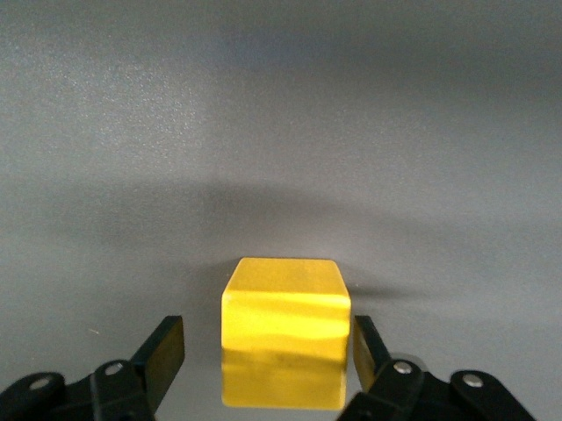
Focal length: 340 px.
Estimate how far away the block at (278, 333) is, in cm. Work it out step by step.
Physical size ~ 4.9 cm
Edge pixels: (221, 332), (349, 335)
Apparent size = sqrt((349 - 221)**2 + (335 - 332)**2) = 128 px
Distance = focal length * physical size / apparent size = 340 * 4.9 / 128 = 13.0 cm
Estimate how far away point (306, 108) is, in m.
0.164
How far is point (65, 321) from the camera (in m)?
0.181
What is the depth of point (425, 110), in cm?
16.3
